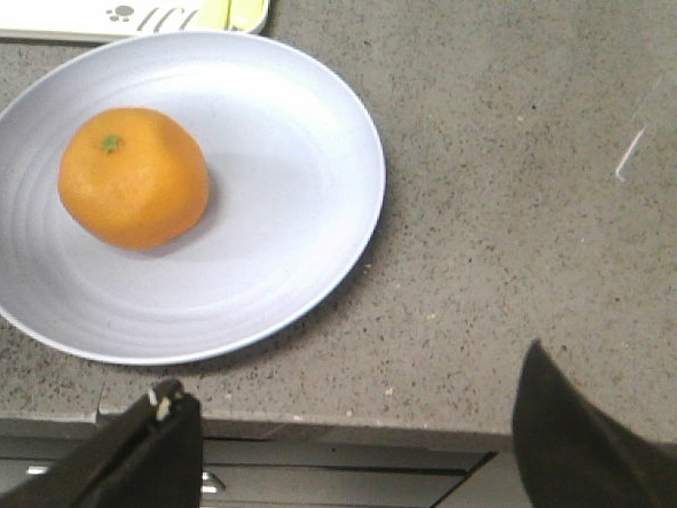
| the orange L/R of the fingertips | left |
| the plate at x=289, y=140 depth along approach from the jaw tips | 10.3 inches |
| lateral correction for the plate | left: 1.5 inches |
